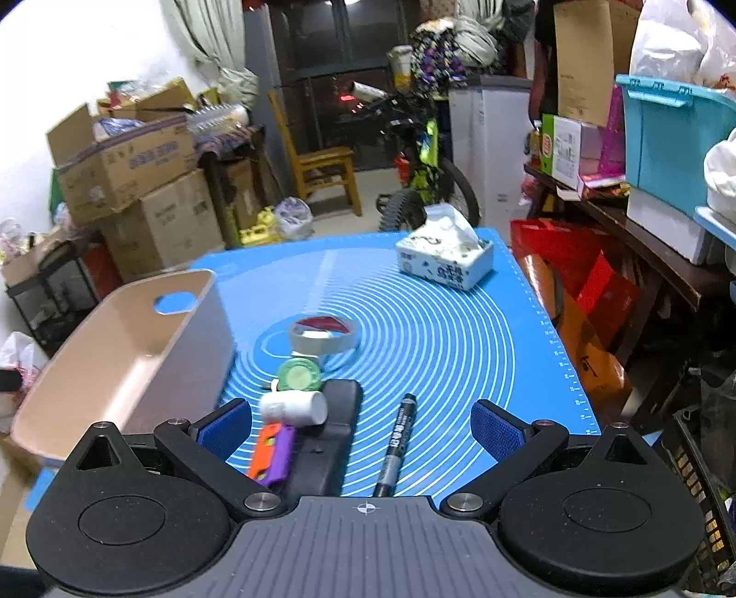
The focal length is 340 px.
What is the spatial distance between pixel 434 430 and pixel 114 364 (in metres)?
0.445

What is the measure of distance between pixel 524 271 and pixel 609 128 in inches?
19.01

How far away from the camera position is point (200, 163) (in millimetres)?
1149

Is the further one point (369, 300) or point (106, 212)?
point (106, 212)

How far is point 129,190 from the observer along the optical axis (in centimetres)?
80.0

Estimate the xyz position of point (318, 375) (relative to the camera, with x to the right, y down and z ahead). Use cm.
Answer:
(-5.4, 5.6, 37.0)

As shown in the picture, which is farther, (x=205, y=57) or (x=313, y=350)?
(x=205, y=57)

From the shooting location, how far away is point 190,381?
1.034ft

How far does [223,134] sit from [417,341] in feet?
4.550

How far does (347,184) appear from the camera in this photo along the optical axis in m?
2.039

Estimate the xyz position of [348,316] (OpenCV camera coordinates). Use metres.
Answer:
(-0.028, -0.011, 0.491)

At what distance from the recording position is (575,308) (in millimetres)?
701

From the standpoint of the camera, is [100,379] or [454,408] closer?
[454,408]

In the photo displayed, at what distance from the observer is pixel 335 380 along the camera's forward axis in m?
0.373

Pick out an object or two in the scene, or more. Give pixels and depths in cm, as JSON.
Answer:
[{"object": "tape roll", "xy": [323, 335], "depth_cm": 41.2}, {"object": "black oblong case", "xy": [329, 442], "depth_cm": 30.4}, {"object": "black marker", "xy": [397, 442], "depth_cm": 29.6}, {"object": "white pill bottle", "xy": [295, 408], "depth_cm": 31.2}, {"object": "blue mat", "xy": [460, 345], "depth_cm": 41.0}, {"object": "tissue box", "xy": [444, 260], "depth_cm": 49.5}]

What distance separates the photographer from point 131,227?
902mm

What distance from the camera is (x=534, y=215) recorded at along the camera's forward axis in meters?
1.177

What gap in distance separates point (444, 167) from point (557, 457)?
1522 millimetres
